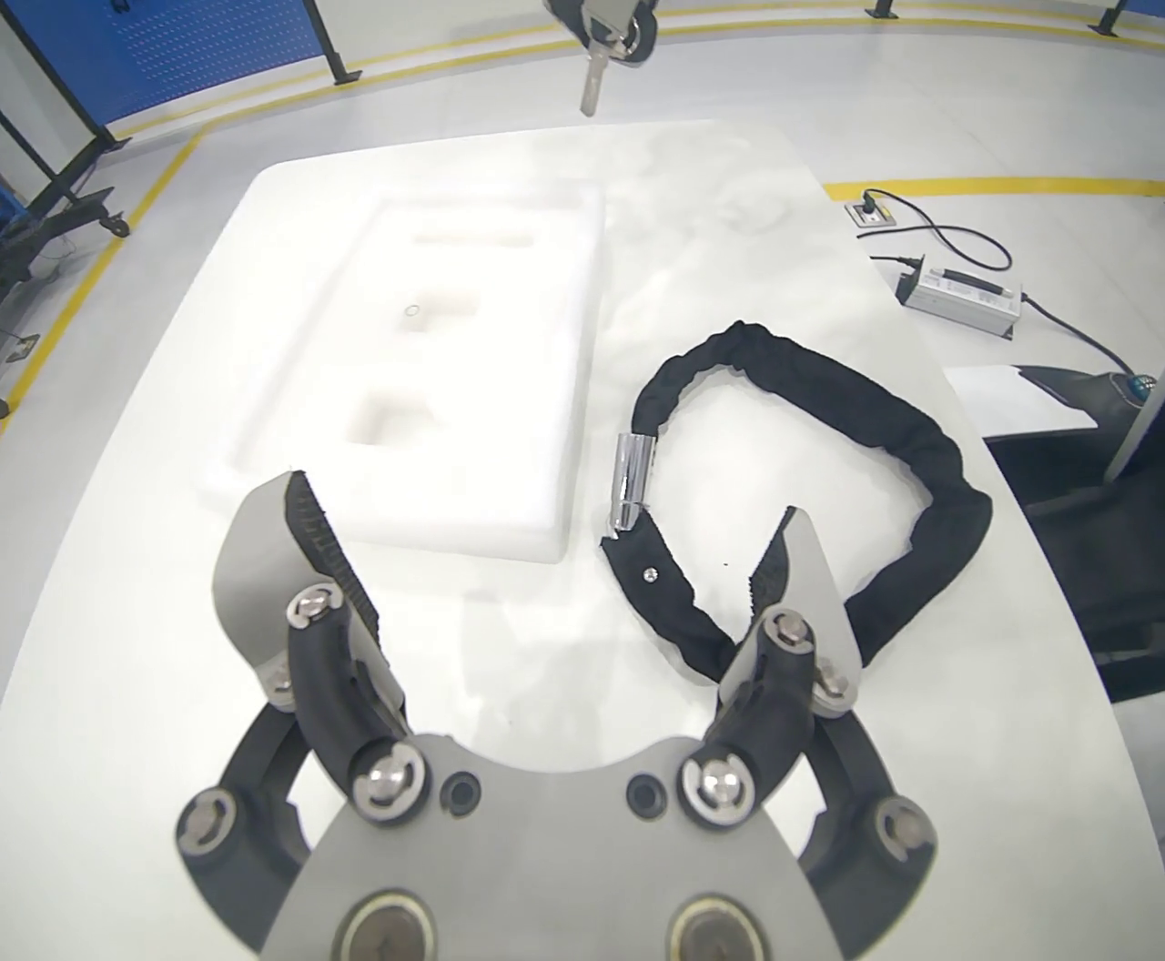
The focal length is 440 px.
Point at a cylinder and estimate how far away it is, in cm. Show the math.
Pixel: (634, 476)
Edges: (623, 531), (638, 434)
Span in the image = sqrt((638 - 623)^2 + (531 - 434)^2) = 98 px
Actual span: about 5.1 cm
Distance from the camera = focal length * actual span / span in the image = 440 * 5.1 / 98 = 22.9 cm
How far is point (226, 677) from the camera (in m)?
0.218
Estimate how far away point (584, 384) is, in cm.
29.7
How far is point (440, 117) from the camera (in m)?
1.894
